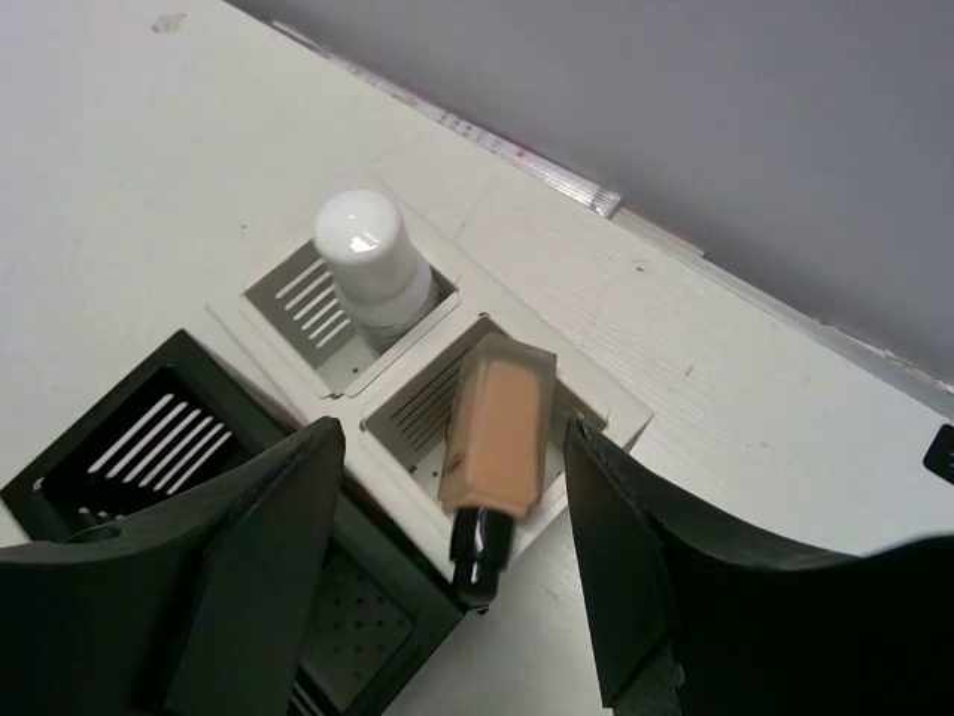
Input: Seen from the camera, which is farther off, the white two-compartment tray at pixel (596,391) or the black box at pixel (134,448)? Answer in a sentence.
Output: Ranking the white two-compartment tray at pixel (596,391) and the black box at pixel (134,448) by depth, the farther comes out as the black box.
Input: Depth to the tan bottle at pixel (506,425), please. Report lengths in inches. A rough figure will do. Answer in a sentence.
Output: Along the camera's viewing axis, the tan bottle at pixel (506,425) is 9 in out.
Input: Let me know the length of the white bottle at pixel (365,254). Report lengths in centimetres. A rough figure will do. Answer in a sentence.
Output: The longest visible dimension of the white bottle at pixel (365,254) is 6 cm.
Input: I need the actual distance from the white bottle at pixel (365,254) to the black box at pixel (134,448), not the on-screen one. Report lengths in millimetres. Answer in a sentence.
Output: The direct distance between the white bottle at pixel (365,254) and the black box at pixel (134,448) works out to 170 mm.
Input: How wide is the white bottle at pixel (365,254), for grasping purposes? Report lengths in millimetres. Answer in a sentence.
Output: The real width of the white bottle at pixel (365,254) is roughly 36 mm.
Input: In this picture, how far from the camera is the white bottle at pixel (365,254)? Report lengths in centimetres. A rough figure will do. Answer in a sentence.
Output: The white bottle at pixel (365,254) is at a depth of 22 cm.
